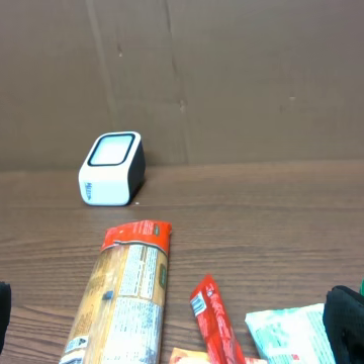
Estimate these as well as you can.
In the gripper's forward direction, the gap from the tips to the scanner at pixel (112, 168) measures 42 centimetres.
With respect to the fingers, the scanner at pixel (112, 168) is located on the left.
